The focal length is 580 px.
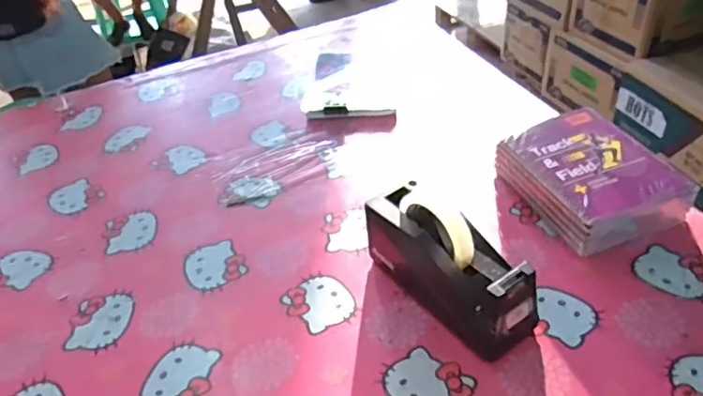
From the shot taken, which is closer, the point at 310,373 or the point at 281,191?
the point at 310,373

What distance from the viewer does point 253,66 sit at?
3.746 feet

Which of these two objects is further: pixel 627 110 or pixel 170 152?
pixel 627 110

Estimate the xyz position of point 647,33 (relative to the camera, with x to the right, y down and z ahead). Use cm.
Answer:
(90.3, -50.2, 176.3)

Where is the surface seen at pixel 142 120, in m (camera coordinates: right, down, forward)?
(-0.370, -0.137, 1.019)

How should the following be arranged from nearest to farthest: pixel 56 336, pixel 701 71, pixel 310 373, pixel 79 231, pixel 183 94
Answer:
pixel 310 373, pixel 56 336, pixel 79 231, pixel 183 94, pixel 701 71

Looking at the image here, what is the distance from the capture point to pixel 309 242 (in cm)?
74.6

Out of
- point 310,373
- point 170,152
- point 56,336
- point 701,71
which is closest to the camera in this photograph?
point 310,373

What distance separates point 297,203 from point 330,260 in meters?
0.121

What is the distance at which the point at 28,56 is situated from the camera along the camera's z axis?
1.674 m

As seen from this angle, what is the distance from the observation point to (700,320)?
601 mm

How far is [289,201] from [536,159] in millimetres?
338

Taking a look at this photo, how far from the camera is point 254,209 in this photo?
0.805 metres

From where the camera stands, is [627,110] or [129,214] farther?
[627,110]

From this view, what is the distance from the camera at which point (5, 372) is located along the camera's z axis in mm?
632

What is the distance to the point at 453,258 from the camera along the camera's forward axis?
591 millimetres

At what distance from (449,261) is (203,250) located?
33.4 cm

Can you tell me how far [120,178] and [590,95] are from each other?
1.653 metres

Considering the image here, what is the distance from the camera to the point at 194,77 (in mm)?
1133

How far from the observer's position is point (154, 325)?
0.668 meters

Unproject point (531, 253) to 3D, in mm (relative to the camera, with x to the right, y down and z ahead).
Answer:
(214, 66, 685)

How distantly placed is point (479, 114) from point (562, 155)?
212mm

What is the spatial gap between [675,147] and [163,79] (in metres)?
1.424
